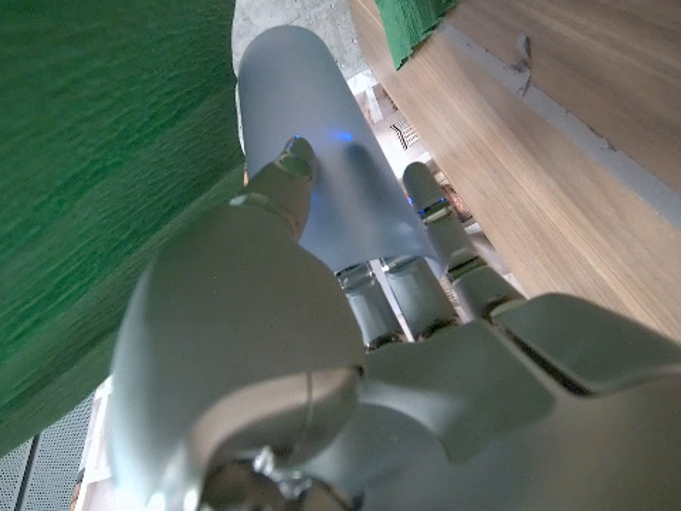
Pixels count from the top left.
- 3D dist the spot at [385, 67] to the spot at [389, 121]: 9.5 centimeters
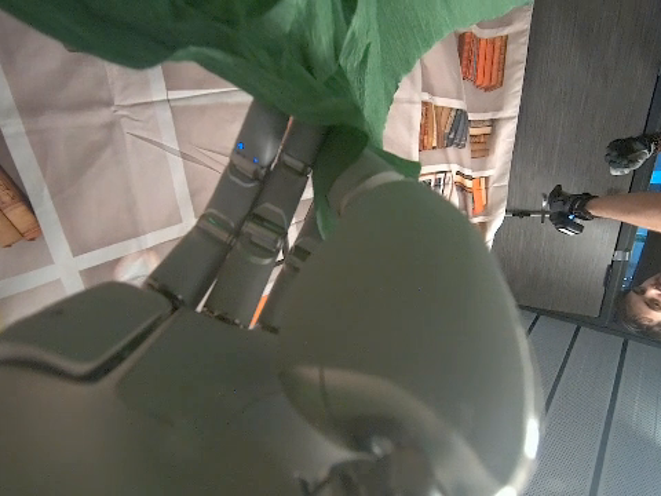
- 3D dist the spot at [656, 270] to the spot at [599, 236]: 25.0 centimeters
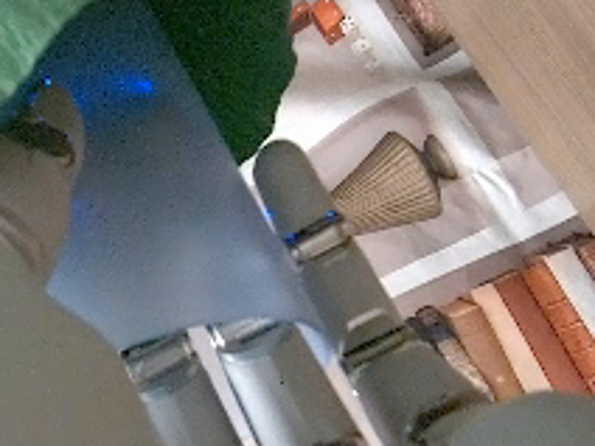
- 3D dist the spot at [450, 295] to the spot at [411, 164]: 10.8 centimeters
